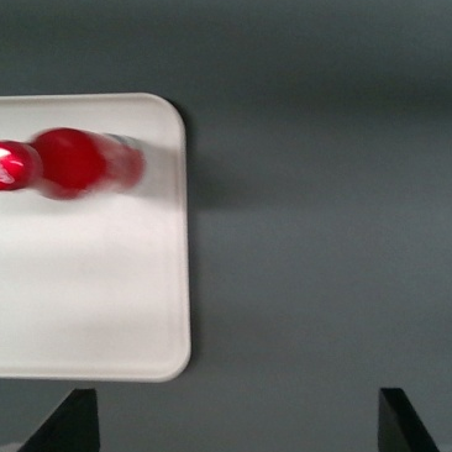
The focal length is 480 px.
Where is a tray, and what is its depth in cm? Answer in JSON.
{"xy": [22, 297], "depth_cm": 45.7}
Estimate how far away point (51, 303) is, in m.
0.457
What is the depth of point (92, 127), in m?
0.431
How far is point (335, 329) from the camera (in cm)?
45.2
